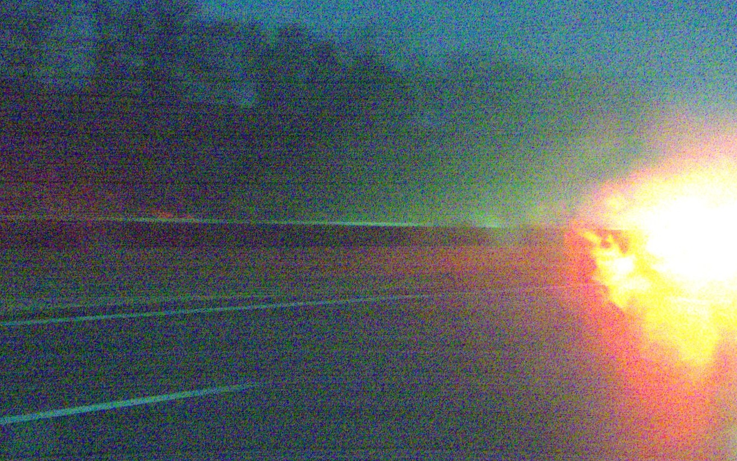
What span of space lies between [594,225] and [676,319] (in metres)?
11.6

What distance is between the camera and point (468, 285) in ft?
42.4

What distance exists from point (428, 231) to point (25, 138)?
101ft

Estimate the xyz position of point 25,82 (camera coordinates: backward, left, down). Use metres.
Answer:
(-42.94, 29.03, -12.00)

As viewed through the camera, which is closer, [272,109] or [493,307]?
[493,307]

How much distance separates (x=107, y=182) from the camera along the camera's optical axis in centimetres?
3287

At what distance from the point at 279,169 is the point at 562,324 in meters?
33.8

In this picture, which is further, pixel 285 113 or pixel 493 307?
pixel 285 113

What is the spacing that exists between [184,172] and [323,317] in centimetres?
3082

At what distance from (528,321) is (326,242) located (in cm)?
474

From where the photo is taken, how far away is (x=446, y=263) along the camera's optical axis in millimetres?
12774

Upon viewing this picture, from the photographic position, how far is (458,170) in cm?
5327

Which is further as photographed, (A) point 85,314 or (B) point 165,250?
(B) point 165,250

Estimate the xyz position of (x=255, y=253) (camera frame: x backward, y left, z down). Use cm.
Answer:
(-1031, 225, 44)

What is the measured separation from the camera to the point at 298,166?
47.5 m

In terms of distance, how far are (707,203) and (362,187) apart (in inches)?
1487

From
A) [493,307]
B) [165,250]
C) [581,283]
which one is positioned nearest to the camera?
[493,307]

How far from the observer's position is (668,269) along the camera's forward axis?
244 inches

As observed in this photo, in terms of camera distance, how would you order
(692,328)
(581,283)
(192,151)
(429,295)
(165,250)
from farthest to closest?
(192,151)
(581,283)
(429,295)
(165,250)
(692,328)

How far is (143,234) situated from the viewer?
9.95 metres

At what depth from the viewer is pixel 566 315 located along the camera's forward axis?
839 centimetres

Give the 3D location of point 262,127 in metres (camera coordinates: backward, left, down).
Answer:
(-45.10, 9.29, -8.63)

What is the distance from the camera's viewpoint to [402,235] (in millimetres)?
12425
